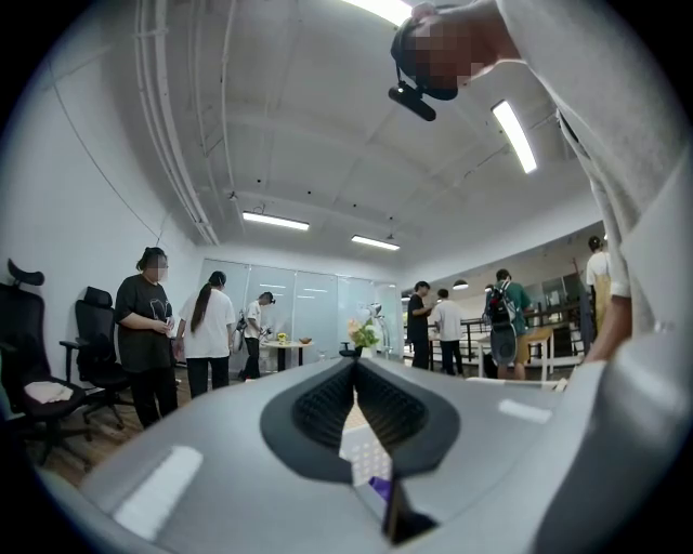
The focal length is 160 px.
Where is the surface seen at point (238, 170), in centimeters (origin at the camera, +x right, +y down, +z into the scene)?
(-205.4, -198.0, 238.9)

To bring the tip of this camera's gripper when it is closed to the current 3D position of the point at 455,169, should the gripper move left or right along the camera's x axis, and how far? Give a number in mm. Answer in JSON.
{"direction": "right", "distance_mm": 2008}

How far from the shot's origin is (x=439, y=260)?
4035 mm

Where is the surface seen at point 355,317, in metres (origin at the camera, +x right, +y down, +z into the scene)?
(0.167, 1.052, 4.084)

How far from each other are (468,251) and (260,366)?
5291mm

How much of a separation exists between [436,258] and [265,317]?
4.47 m

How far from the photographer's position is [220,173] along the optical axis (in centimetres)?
230.9

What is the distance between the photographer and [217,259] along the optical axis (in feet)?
9.95

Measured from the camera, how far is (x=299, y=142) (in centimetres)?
208.8

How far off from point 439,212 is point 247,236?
4.73m

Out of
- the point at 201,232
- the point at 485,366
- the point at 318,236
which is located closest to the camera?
the point at 485,366

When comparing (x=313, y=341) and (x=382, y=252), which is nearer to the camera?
(x=313, y=341)

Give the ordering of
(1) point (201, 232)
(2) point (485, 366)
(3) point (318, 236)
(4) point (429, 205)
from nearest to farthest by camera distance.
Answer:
1. (2) point (485, 366)
2. (1) point (201, 232)
3. (4) point (429, 205)
4. (3) point (318, 236)

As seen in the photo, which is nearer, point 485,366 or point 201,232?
point 485,366

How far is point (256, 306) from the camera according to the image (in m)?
2.79

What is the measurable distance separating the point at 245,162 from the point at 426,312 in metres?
3.96

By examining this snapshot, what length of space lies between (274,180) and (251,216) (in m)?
0.94

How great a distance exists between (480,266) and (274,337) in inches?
188.83

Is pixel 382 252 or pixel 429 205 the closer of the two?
pixel 429 205

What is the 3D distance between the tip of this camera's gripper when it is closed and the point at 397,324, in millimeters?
4920

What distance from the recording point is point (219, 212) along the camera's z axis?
2.98 metres

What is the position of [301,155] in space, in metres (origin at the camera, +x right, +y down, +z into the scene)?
(-0.798, -2.038, 2.320)

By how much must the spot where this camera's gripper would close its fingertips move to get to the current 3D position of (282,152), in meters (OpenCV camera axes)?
(-1.116, -2.116, 2.099)

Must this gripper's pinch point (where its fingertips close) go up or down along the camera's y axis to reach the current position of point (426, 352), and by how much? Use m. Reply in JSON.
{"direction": "down", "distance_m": 1.117}

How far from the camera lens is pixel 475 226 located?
10.350 feet

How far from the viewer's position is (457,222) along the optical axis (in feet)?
11.65

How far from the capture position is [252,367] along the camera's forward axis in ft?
8.34
